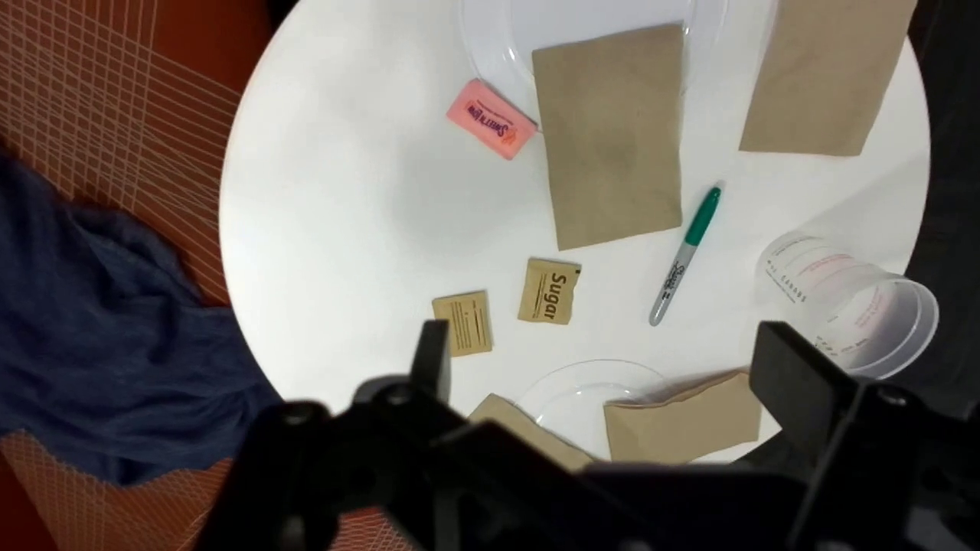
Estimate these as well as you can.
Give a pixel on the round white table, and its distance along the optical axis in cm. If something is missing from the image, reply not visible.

column 344, row 192, 44 cm

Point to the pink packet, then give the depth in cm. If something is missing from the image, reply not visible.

column 491, row 121, 42 cm

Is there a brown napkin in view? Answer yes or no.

yes

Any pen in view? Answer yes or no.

yes

